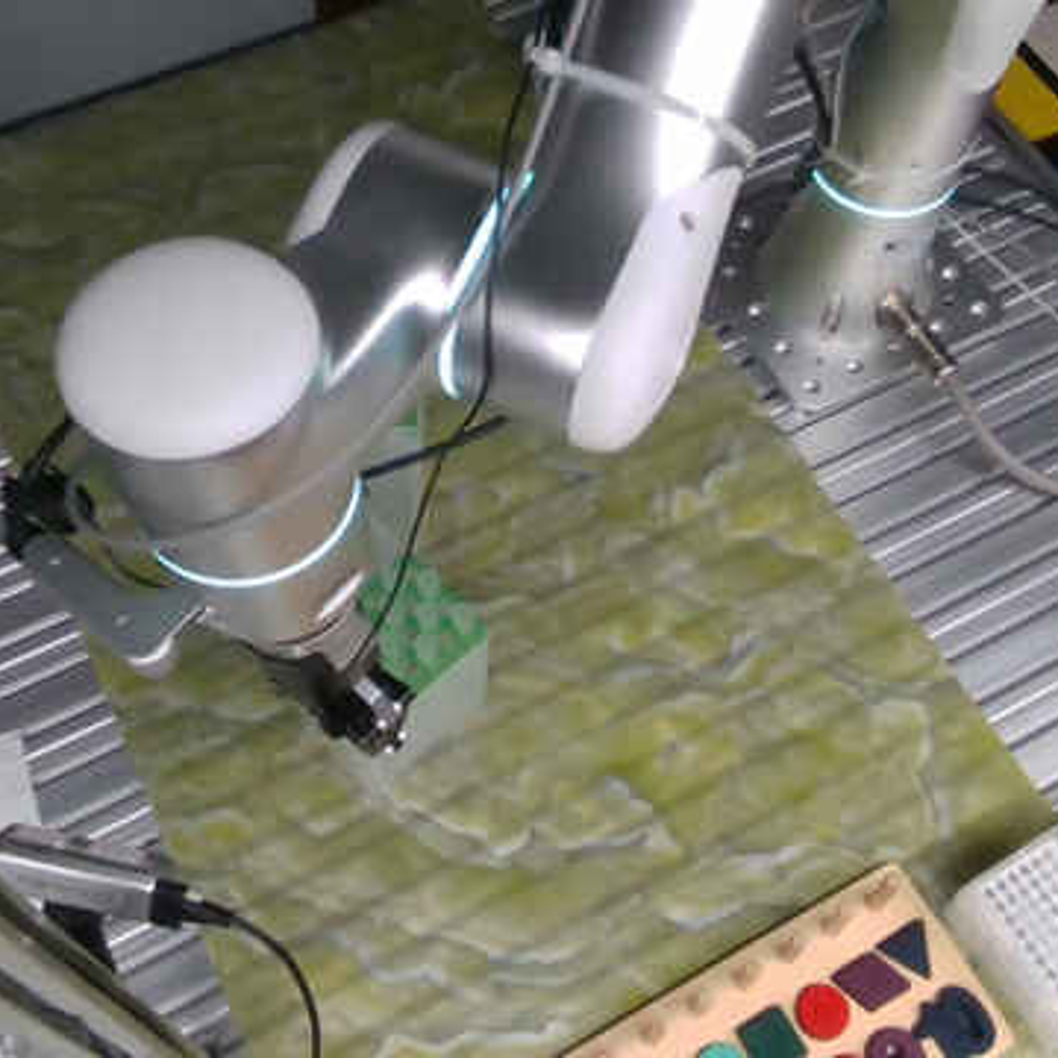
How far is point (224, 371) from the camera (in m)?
0.453
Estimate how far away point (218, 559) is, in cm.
55.6
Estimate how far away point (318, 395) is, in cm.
50.4
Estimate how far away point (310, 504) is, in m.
0.549
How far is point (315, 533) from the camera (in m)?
0.571
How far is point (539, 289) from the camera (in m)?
0.529
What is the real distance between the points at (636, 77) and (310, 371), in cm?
17.1
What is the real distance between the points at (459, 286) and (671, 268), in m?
0.083
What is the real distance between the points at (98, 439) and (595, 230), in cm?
20.3
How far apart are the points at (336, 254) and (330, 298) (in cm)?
2.3
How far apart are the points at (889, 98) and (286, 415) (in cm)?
66.1
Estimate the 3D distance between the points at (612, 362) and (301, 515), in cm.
14.1
